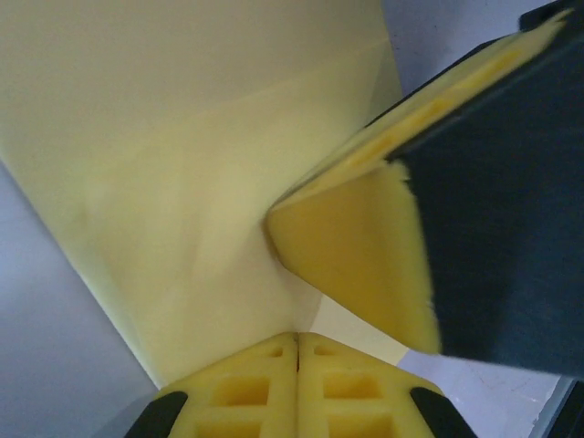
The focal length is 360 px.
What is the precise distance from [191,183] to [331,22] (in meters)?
0.056

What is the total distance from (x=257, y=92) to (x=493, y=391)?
0.613 ft

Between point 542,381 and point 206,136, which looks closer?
point 206,136

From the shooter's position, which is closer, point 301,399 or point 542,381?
point 301,399

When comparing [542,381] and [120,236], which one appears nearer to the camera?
[120,236]

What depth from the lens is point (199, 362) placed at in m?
0.079

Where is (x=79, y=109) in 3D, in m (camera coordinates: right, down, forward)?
(-0.036, -0.019, 0.061)

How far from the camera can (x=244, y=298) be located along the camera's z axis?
8.5cm

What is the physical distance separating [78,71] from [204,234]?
0.037m

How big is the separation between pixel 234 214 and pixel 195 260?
0.013 m

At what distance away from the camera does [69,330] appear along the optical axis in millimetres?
63

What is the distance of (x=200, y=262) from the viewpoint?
77 mm

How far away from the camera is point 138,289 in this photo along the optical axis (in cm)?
7.0

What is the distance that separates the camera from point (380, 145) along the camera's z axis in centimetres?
6.5

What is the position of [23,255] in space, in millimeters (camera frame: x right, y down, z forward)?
(-44, 6, 58)

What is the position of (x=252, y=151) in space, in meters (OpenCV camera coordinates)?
(-0.009, -0.015, 0.082)

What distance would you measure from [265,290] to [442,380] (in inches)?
4.03

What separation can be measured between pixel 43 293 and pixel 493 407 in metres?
0.206

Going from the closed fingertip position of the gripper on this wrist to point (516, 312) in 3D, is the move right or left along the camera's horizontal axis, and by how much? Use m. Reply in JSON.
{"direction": "right", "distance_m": 0.033}

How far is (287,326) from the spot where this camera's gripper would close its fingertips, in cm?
0.7

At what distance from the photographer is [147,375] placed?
0.073 m

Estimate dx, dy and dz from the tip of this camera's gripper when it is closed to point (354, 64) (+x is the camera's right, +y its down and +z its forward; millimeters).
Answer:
(16, -77, 5)

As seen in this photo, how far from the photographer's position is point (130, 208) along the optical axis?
2.65 inches

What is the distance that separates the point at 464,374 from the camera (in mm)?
158

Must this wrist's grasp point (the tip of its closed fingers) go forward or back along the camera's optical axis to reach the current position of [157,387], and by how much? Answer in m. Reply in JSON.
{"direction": "back", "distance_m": 0.019}
